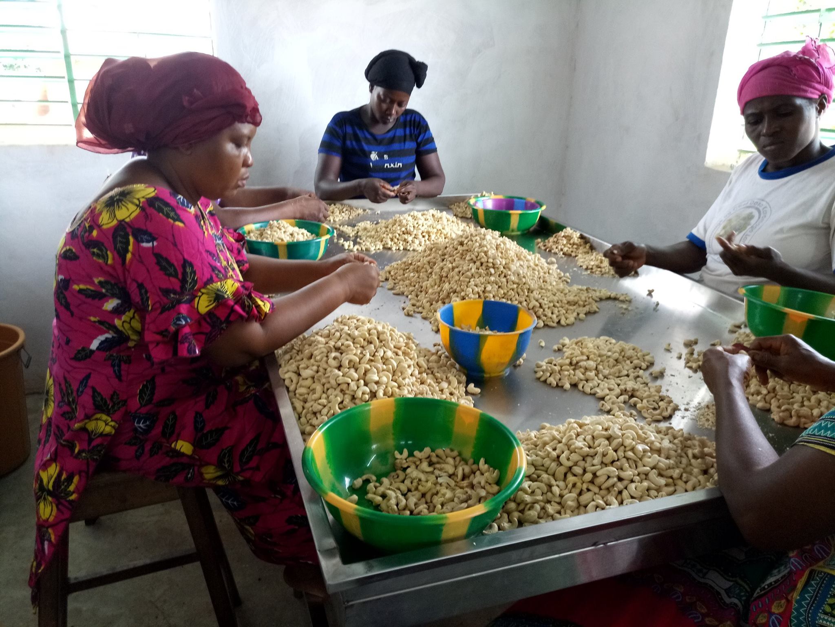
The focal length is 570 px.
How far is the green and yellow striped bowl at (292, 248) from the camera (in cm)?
197.9
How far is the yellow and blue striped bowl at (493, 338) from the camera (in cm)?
131.9
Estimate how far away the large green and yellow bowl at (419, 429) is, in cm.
95.6
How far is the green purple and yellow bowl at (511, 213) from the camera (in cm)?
255.3
